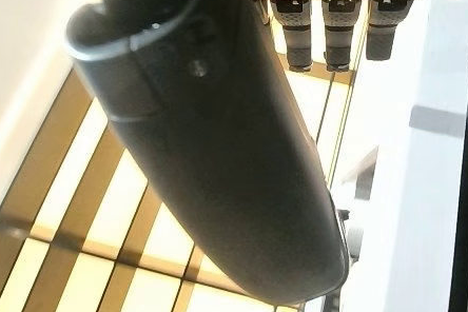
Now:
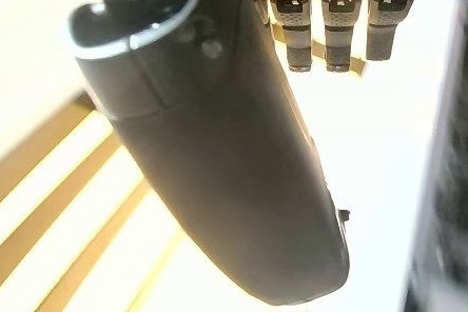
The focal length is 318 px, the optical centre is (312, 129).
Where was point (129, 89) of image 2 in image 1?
on the gripper
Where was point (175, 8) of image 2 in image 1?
on the gripper
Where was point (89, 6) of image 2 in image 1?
on the gripper
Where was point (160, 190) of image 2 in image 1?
on the gripper
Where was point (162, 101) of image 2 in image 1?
on the gripper
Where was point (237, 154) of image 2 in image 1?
on the gripper
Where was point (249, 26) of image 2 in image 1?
on the gripper
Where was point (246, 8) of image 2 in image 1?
on the gripper
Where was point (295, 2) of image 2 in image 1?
on the gripper
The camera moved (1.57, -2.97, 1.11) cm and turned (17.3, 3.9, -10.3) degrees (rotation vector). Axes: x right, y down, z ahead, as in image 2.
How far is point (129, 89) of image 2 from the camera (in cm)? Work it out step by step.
In image 1: it moves with the camera, so can't triangulate
Depth: about 5.3 cm
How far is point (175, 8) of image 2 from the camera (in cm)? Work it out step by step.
In image 1: it moves with the camera, so can't triangulate
Depth: about 4.9 cm
